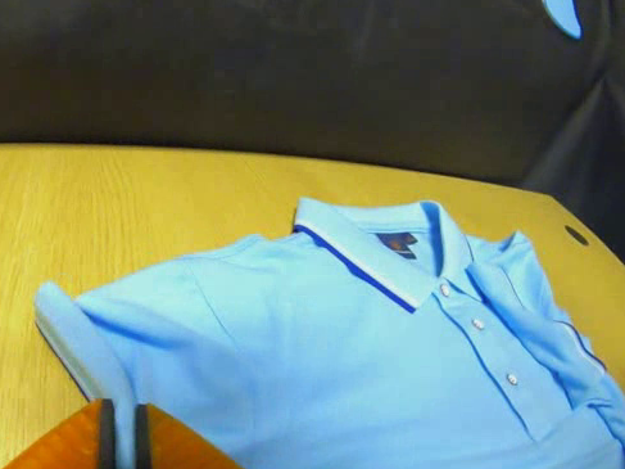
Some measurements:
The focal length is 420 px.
Distance between pixel (270, 307) and pixel (258, 458) please
(in inches) Just the number.
3.5

What's the camera depth reading for pixel (392, 411) in inches? Just the number.
7.0

Please determine whether pixel (84, 234) is closer to the camera than pixel (429, 30).
yes

From where this photo was taken, how far away is pixel (93, 86) in inches? Just the number.
10.3

Estimate the distance that separates pixel (438, 121) and pixel (392, 411). (in inches) Just the number.
15.2

Taking depth into account, what's the distance between pixel (429, 30) and pixel (84, 234) in inches? Just the number.
15.4

What's the distance to pixel (258, 458) from the camera position in inches? Just the number.
5.3

